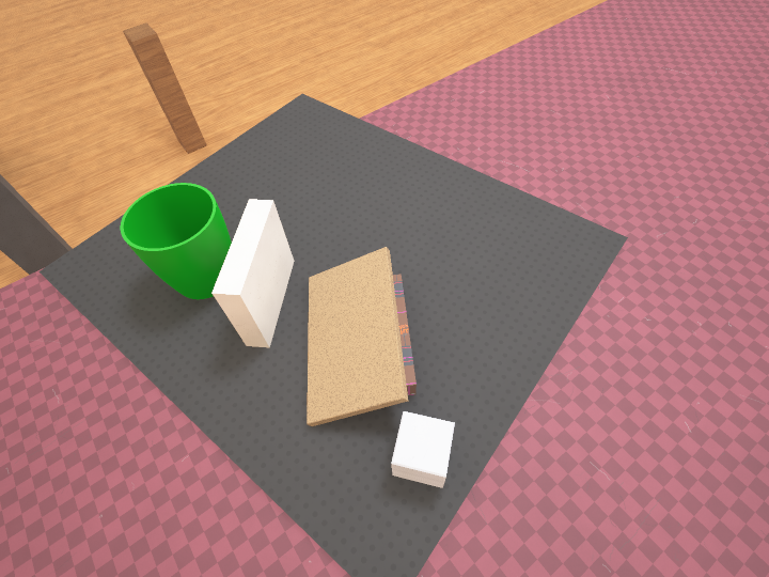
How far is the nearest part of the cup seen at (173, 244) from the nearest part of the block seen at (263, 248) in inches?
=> 0.9
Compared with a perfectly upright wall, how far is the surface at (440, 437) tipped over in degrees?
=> 90
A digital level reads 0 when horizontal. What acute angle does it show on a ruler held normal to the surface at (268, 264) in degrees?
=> 0
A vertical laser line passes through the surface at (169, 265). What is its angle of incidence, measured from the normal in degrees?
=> 87
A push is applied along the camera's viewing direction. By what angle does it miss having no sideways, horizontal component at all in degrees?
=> 35
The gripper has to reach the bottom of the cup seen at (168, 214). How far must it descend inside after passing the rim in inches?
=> 3.0
